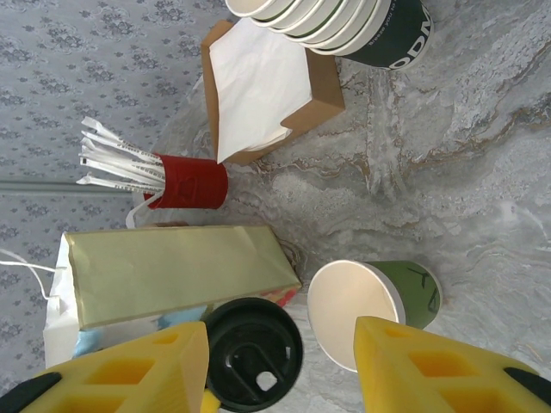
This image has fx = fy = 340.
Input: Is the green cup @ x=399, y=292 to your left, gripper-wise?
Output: No
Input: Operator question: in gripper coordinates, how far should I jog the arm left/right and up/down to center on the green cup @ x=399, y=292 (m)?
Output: Right: 0.091 meters and down: 0.093 meters
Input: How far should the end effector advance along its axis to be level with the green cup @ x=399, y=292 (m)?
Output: Approximately 0.130 meters
